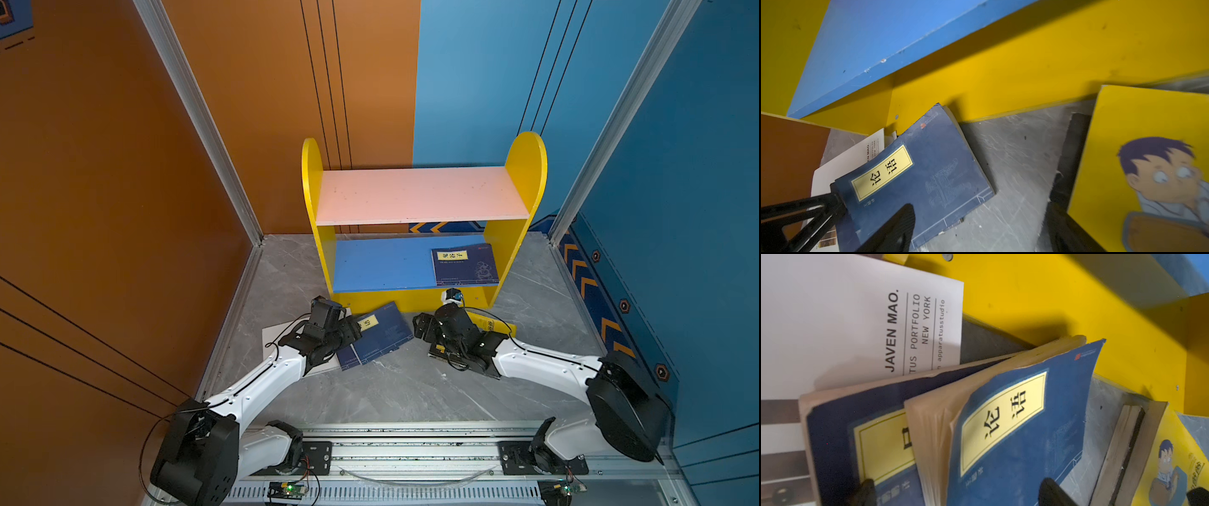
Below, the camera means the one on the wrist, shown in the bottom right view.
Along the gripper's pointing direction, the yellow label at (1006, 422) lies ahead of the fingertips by 50 millimeters.
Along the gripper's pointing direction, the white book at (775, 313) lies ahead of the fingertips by 39 millimeters.
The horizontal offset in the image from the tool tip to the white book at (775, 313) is 84 millimeters left.
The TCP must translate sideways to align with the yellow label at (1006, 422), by 32 millimeters right.
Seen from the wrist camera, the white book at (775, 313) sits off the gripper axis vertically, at 64 millimeters up.
